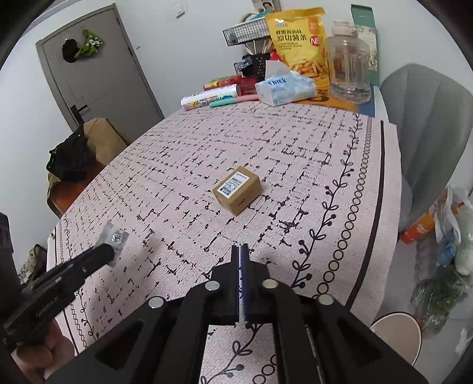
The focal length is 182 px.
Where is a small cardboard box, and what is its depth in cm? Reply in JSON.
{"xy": [238, 189], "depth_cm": 19.3}
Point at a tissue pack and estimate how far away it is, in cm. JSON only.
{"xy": [285, 89], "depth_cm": 35.4}
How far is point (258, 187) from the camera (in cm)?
20.5
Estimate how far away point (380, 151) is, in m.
0.210
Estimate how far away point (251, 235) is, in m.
0.183
